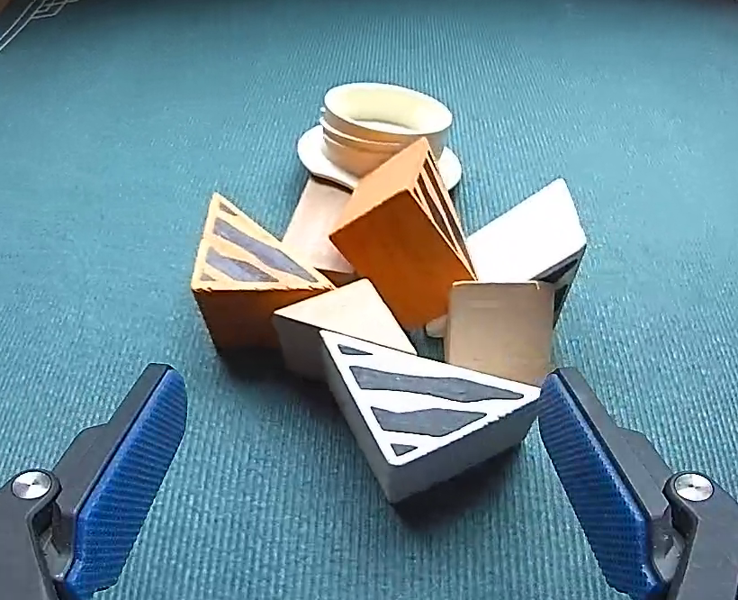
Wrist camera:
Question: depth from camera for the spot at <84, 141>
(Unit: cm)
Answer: Approximately 25cm.

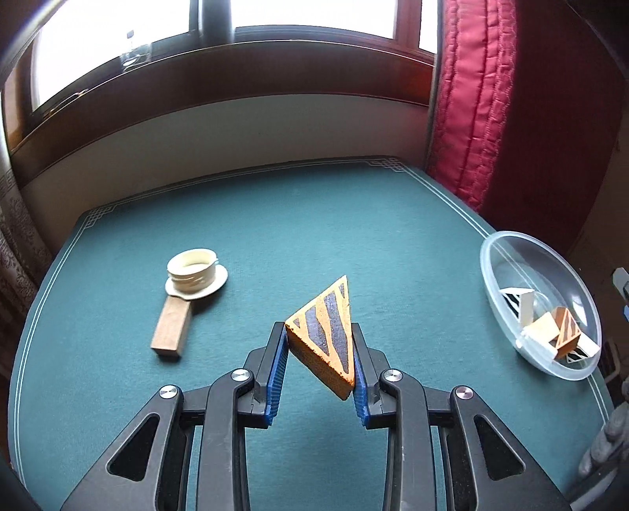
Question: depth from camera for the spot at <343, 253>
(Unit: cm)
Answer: Approximately 27cm.

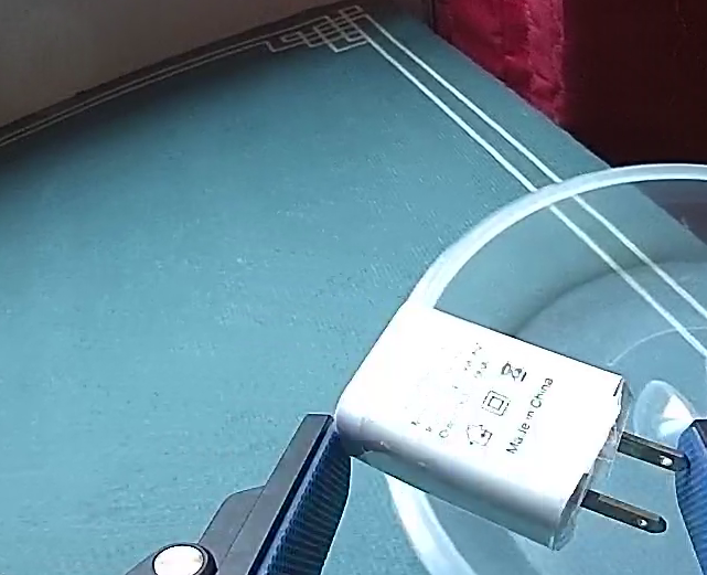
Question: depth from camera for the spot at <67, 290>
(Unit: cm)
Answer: Approximately 33cm.

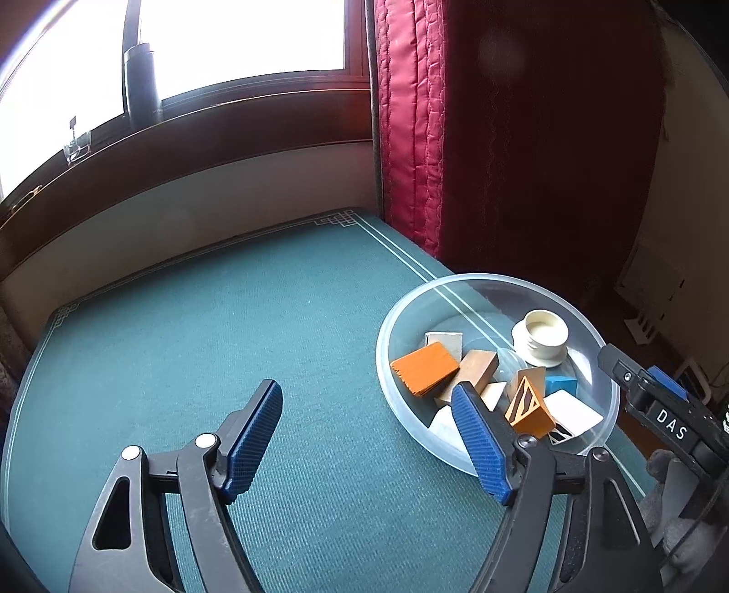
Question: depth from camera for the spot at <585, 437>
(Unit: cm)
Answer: Approximately 14cm.

